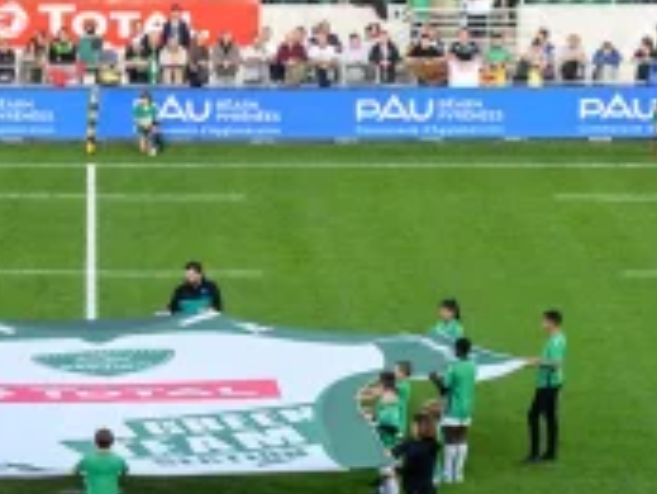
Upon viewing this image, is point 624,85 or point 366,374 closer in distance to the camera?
point 366,374

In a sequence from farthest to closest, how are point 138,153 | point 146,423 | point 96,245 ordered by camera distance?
point 138,153 → point 96,245 → point 146,423

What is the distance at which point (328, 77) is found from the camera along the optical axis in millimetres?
66930

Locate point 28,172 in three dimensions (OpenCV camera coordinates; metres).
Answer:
(-4.93, -1.22, 59.66)

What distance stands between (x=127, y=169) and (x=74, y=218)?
5.97 m

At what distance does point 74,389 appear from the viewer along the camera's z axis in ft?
114

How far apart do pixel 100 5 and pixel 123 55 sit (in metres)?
1.70

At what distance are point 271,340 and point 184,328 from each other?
3.46 feet

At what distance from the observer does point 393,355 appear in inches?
1448

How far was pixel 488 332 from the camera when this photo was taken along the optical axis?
44.9m

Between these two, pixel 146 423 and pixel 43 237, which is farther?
pixel 43 237

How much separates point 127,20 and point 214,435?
3676 centimetres

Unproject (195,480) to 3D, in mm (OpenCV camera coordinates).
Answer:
(-1290, 2271, 35392)

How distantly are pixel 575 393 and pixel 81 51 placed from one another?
27.5 meters

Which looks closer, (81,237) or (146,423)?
(146,423)

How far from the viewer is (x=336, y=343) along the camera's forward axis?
37.3 m

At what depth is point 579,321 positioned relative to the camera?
45.7 metres

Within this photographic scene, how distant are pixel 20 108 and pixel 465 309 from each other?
18740 mm

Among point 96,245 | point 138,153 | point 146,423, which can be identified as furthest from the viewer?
point 138,153

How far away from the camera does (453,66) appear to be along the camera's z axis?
65.7 m

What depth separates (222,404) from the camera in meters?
34.2

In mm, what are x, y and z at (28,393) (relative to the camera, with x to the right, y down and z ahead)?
(-2863, 1400, 34687)

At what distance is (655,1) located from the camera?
7011 centimetres
